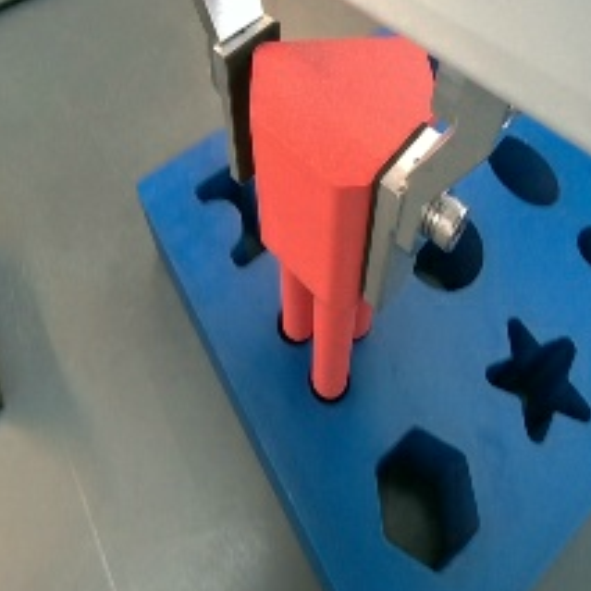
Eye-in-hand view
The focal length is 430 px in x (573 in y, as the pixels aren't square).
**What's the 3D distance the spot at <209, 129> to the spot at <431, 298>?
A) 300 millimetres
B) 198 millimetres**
B

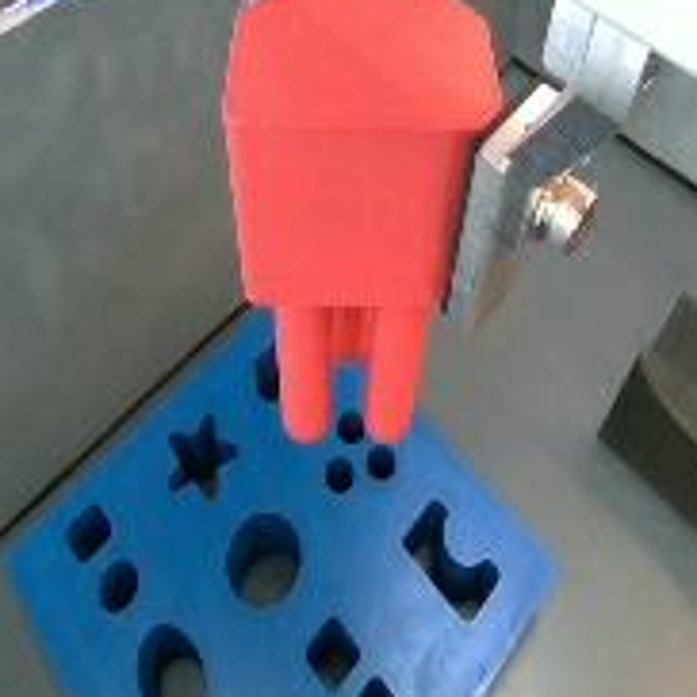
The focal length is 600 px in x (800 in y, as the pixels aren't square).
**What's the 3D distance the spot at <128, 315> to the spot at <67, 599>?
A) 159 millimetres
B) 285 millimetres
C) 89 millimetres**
A

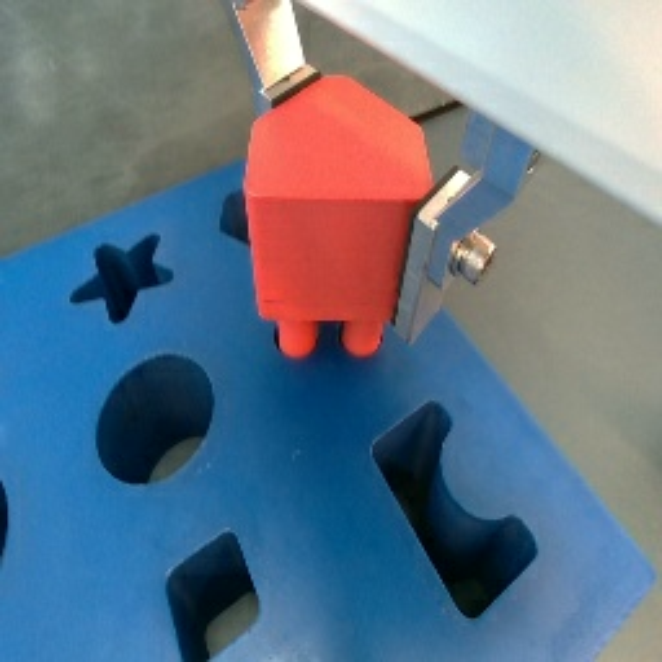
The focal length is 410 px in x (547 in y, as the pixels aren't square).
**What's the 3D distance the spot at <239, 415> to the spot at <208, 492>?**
24 millimetres.

